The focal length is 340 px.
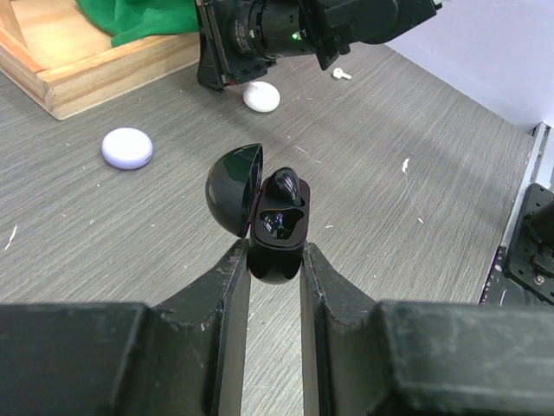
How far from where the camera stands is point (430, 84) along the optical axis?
2.016 ft

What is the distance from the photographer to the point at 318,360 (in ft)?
0.24

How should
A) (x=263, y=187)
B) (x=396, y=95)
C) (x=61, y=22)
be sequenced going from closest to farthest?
(x=263, y=187) < (x=61, y=22) < (x=396, y=95)

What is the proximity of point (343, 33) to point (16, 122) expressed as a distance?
33.8cm

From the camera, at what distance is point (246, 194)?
115 mm

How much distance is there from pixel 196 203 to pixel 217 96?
17.6cm

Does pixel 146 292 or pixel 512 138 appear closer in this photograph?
pixel 146 292

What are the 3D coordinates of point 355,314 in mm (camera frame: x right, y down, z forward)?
(17, 22, 72)

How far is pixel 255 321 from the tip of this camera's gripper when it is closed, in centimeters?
16.6

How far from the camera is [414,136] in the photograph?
1.670 ft

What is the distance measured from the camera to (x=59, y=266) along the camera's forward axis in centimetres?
27.9

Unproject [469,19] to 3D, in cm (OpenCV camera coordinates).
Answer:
(34.0, -33.6, 59.2)

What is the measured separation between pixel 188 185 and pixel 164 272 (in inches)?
3.97

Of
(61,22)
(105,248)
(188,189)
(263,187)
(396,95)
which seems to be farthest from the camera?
(396,95)

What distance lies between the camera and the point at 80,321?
33mm

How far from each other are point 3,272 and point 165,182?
15.4cm

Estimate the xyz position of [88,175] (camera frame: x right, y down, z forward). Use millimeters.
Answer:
(-188, -34, 335)

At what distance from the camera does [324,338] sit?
0.07 meters

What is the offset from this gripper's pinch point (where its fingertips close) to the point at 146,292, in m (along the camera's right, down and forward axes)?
(-0.108, 0.053, 0.135)

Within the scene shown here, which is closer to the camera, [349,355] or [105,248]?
[349,355]

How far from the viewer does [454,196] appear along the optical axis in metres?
0.45

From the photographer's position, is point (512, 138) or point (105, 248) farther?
point (512, 138)

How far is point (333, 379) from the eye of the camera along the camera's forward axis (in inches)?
2.40

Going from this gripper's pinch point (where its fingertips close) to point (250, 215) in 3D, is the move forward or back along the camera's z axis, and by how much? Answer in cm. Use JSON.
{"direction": "back", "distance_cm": 3.0}

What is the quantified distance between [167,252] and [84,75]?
0.686 ft

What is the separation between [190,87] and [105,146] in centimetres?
15.7

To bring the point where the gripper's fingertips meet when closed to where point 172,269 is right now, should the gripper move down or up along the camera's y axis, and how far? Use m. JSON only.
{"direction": "down", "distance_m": 0.037}
